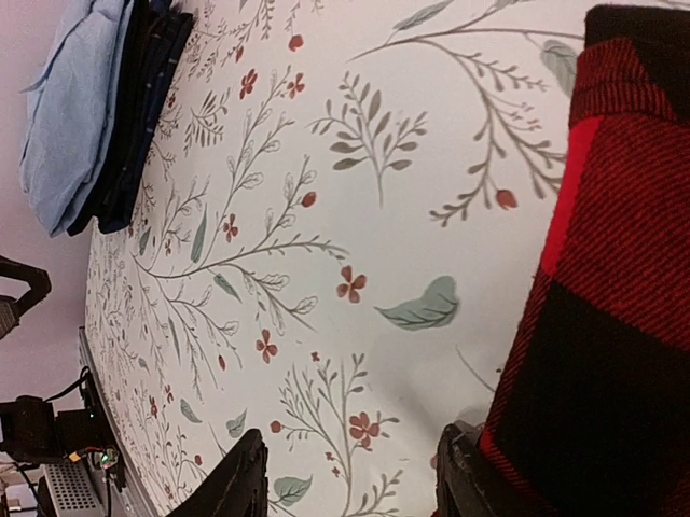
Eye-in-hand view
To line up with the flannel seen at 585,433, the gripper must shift right.
